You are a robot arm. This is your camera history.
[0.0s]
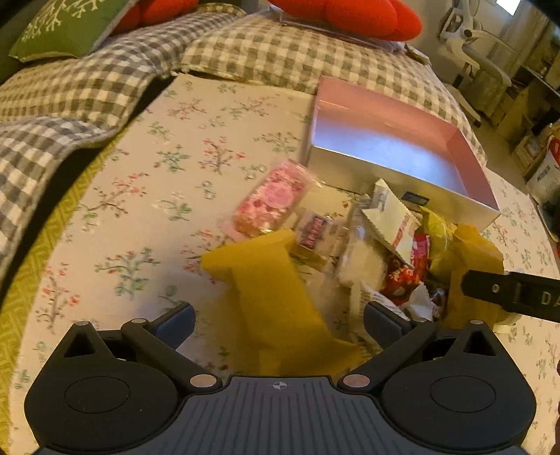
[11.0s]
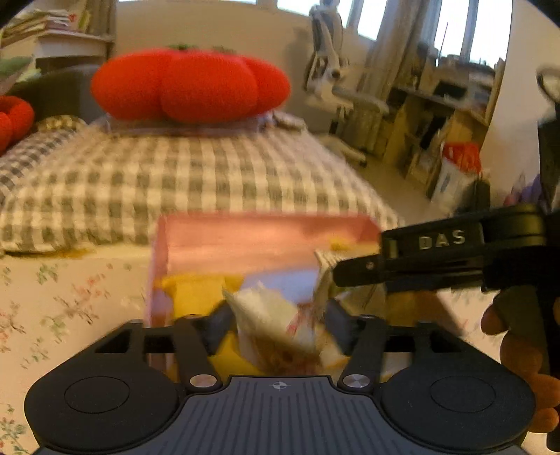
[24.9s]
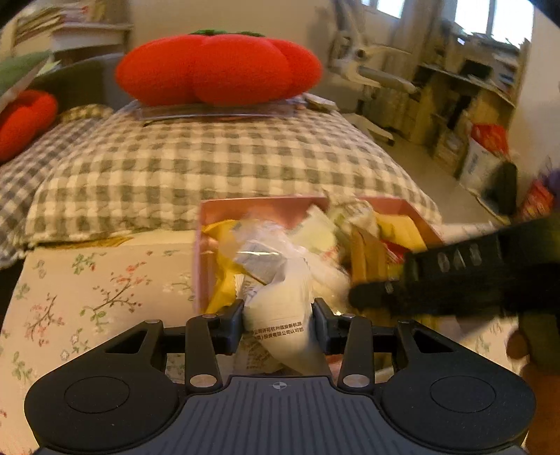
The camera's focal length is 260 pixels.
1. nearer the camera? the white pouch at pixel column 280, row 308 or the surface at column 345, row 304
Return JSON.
{"estimate": "white pouch at pixel column 280, row 308"}
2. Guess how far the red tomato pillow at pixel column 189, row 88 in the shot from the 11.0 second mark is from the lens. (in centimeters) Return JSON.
{"estimate_cm": 28.4}
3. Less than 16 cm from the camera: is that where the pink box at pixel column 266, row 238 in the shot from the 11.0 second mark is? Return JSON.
{"estimate": false}
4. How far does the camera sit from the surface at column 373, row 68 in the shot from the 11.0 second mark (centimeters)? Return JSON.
{"estimate_cm": 172.2}
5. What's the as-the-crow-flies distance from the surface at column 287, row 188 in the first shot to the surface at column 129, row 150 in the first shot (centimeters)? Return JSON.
{"estimate_cm": 18.8}
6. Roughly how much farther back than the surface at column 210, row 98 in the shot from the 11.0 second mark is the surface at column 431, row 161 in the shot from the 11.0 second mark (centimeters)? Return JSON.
{"estimate_cm": 125.8}
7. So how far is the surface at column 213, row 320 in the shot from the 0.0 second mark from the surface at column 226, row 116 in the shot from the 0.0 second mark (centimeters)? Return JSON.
{"estimate_cm": 25.2}
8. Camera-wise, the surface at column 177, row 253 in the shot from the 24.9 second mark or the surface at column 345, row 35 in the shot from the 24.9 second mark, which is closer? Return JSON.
{"estimate": "surface at column 177, row 253 in the shot from the 24.9 second mark"}
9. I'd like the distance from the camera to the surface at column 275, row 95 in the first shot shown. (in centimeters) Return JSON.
{"estimate_cm": 35.0}
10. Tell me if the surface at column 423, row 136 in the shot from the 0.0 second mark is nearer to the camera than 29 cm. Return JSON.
{"estimate": false}
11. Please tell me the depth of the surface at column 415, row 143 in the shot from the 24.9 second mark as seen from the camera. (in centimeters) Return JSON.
{"estimate_cm": 188.6}
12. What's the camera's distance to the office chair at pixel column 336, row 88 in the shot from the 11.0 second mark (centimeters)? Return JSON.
{"estimate_cm": 132.7}
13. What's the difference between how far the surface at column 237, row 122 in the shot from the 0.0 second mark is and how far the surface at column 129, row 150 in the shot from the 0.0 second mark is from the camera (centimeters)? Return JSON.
{"estimate_cm": 5.0}
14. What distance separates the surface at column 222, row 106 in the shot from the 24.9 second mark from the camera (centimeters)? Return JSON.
{"estimate_cm": 34.7}
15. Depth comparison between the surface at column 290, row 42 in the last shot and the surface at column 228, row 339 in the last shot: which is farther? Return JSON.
{"estimate": "surface at column 290, row 42 in the last shot"}
